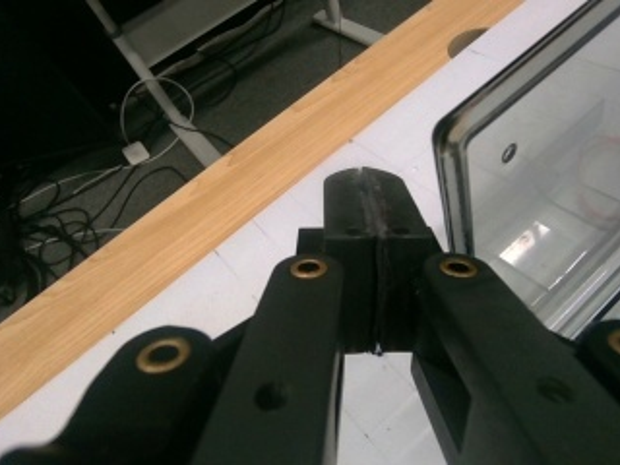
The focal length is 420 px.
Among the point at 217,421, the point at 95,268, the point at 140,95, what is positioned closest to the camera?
the point at 217,421

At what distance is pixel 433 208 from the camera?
244 mm

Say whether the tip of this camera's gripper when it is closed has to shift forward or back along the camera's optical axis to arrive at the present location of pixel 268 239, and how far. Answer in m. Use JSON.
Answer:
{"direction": "forward", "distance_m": 0.163}

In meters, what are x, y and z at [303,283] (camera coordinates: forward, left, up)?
(0.076, 0.001, -0.009)

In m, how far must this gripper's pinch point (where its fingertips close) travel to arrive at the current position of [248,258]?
0.168

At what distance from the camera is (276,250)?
0.263 meters

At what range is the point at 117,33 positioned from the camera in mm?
1295

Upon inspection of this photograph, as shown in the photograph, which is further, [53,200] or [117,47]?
[53,200]

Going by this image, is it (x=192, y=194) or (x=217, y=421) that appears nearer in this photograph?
(x=217, y=421)

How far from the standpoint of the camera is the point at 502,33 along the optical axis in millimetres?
314

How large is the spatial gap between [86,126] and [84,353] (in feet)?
4.453

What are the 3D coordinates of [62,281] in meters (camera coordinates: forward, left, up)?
(0.336, 0.190, -0.038)

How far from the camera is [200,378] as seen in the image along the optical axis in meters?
0.059

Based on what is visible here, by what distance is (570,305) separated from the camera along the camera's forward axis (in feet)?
0.483

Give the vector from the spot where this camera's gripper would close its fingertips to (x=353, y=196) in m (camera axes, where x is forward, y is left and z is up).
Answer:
(0.005, 0.000, 0.005)

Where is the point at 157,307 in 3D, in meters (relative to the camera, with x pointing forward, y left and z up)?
(0.267, 0.094, -0.046)

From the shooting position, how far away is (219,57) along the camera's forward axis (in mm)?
1800

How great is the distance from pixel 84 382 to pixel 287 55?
1.618 meters

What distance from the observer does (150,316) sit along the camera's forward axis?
26.5 cm

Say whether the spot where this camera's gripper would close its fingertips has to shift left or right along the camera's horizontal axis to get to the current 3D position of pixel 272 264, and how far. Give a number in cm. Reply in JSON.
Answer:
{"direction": "left", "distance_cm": 3.4}

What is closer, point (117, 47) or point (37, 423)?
point (37, 423)

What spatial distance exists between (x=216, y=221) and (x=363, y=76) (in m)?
0.179

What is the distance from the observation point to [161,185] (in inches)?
56.53

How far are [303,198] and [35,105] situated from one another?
140.2cm

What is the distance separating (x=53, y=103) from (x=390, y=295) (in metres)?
1.541

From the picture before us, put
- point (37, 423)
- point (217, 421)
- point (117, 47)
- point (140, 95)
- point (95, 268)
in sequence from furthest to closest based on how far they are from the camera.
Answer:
point (140, 95), point (117, 47), point (95, 268), point (37, 423), point (217, 421)

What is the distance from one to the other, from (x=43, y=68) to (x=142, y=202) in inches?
18.01
